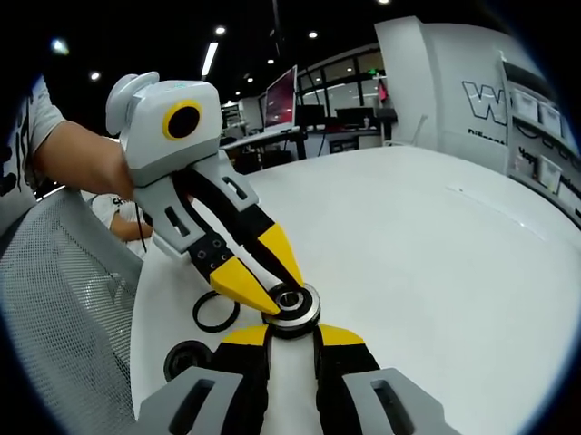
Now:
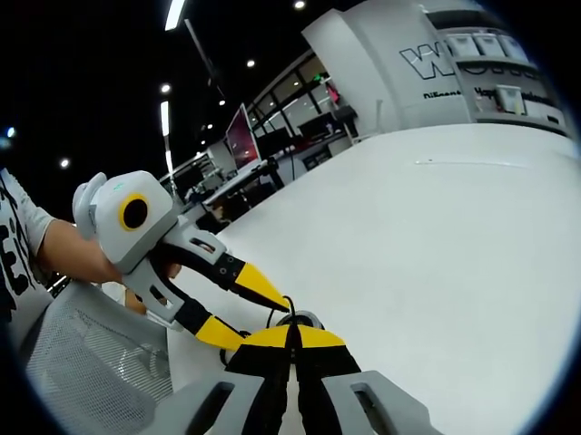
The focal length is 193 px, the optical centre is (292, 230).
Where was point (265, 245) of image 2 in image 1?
[276, 207]
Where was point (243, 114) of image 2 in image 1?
[293, 76]
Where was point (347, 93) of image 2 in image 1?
[395, 97]
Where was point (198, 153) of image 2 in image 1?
[229, 102]
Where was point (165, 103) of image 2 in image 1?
[214, 45]
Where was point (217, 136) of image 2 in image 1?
[254, 91]
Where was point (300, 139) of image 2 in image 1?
[333, 121]
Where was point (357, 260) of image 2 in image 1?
[374, 256]
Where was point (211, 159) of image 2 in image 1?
[239, 111]
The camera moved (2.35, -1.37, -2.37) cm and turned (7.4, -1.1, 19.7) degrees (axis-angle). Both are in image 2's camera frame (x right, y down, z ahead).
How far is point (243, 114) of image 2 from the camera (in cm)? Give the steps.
Same point in image 1: (293, 76)
Lens distortion: too large to triangulate
Estimated depth: about 57.1 cm
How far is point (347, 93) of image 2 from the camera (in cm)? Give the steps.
Same point in image 1: (395, 97)
Lens distortion: too large to triangulate
Estimated depth: about 170.4 cm
